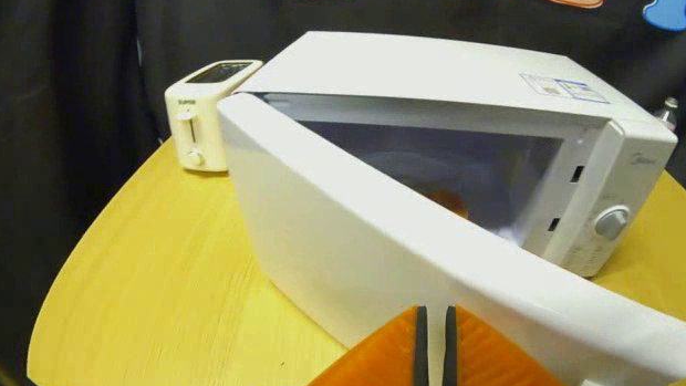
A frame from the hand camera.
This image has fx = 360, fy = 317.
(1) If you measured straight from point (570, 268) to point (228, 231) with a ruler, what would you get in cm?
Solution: about 44.7 cm
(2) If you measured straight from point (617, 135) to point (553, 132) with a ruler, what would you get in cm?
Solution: about 5.9 cm
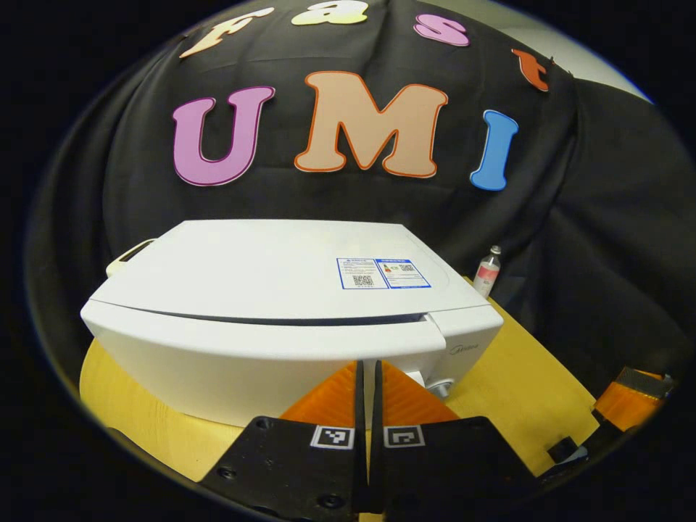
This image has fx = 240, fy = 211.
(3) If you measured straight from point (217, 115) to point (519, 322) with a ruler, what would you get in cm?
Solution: about 136.5 cm
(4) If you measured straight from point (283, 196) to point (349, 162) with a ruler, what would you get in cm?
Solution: about 18.8 cm
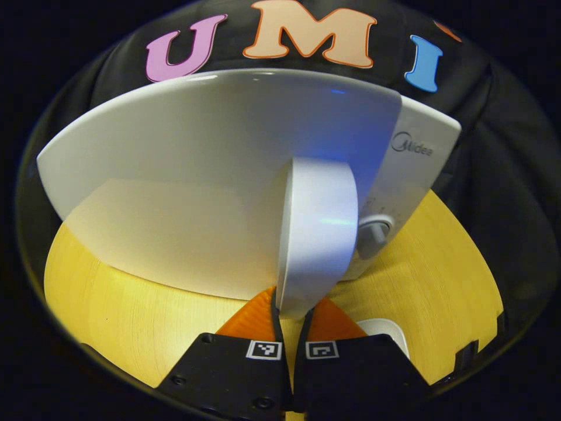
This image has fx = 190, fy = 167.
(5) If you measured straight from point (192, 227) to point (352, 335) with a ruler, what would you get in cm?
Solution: about 12.2 cm
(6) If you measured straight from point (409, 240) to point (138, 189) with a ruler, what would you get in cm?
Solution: about 37.7 cm
